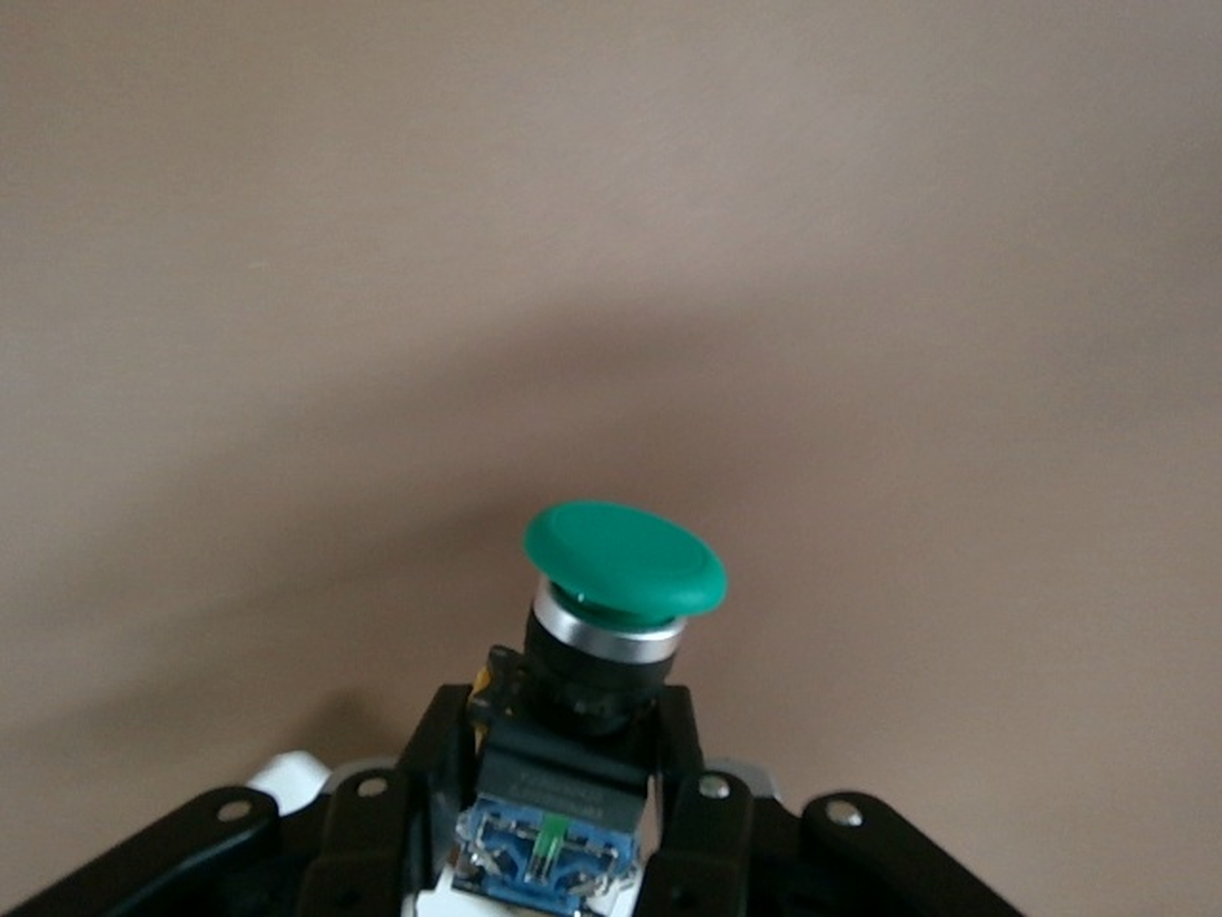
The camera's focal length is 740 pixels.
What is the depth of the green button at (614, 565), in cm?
13.8
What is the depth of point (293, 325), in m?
0.335
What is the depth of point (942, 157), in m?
0.314
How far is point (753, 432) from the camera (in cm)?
34.8
